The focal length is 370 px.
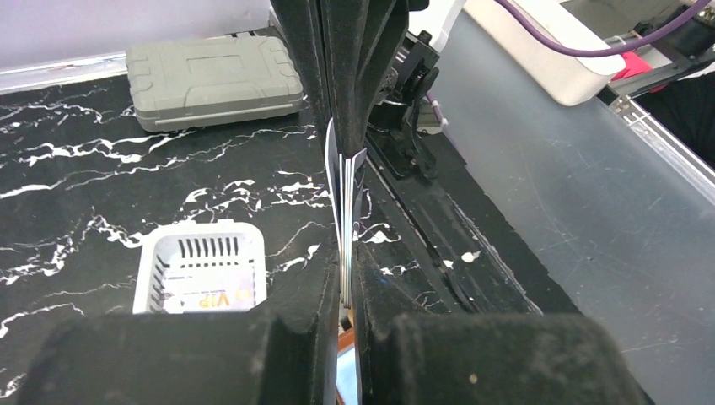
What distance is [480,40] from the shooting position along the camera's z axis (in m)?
0.709

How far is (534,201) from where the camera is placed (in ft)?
1.684

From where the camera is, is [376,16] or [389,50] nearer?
[376,16]

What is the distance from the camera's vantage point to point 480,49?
0.692 m

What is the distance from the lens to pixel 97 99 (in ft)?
1.475

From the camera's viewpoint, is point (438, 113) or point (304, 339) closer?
point (304, 339)

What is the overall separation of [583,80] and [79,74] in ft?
2.473

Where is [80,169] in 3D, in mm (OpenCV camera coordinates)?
(-298, -41, 397)

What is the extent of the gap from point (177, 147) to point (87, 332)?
1.486 feet

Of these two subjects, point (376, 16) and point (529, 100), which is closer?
point (376, 16)

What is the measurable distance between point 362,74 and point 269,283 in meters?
0.281

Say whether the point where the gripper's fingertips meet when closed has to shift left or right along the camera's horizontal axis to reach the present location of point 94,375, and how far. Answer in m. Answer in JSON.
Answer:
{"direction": "left", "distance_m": 0.019}

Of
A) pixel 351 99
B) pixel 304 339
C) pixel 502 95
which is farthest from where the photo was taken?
pixel 502 95

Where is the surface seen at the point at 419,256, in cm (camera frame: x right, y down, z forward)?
(8.2, 6.0, 43.5)

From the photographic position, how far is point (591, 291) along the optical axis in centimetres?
45.3

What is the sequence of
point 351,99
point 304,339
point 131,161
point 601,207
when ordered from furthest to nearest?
point 601,207 > point 131,161 > point 351,99 > point 304,339

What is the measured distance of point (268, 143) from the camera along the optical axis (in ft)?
1.543

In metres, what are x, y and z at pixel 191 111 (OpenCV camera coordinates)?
(-0.188, -0.111, 0.428)

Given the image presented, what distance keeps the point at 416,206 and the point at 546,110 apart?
34.8cm

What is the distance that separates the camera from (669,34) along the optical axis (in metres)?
0.781

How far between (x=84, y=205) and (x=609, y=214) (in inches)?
26.67

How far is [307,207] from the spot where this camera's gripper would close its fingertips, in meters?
0.288

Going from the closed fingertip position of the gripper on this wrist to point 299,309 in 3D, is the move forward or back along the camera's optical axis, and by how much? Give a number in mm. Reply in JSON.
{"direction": "back", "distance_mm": 70}

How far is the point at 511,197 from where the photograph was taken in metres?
0.508

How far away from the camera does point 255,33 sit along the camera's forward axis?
60.9 centimetres

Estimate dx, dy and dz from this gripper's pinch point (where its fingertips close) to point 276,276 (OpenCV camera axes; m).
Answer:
(-0.075, 0.056, 0.232)

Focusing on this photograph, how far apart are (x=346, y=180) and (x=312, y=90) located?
3.6cm
